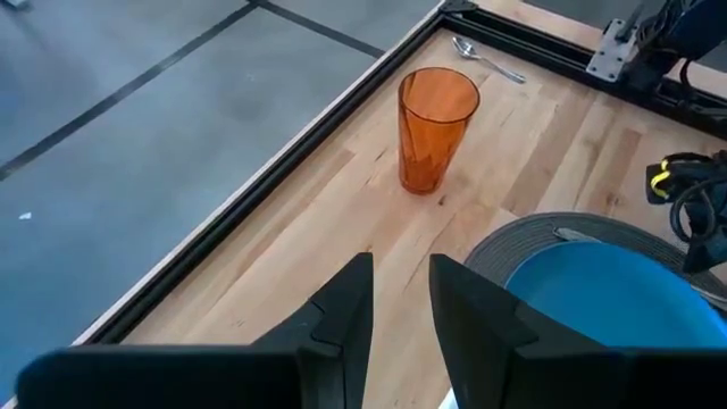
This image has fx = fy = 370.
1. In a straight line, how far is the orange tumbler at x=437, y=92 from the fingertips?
The fingertips are 39.3 cm from the orange tumbler at x=437, y=92.
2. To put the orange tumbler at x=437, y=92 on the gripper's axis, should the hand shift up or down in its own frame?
In the gripper's own frame, the vertical direction toward the orange tumbler at x=437, y=92 is up.
